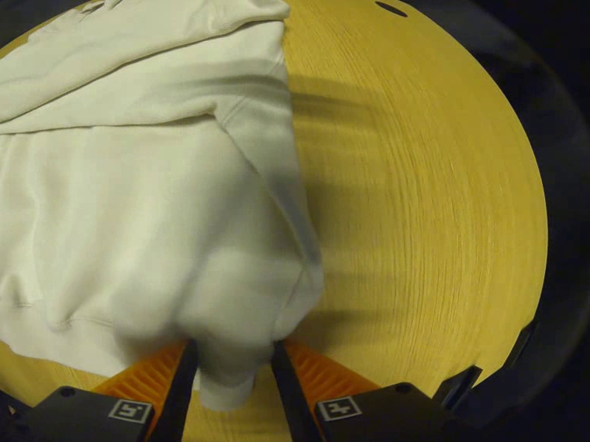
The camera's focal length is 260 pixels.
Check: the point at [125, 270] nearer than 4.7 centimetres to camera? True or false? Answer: false
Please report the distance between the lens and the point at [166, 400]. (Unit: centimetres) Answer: approximately 5.9 centimetres
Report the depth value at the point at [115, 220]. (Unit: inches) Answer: approximately 4.3 inches
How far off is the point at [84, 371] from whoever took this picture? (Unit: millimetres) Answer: approximately 91 millimetres
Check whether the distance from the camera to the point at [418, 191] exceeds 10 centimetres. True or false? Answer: true
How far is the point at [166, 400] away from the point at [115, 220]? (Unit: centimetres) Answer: approximately 10.8 centimetres
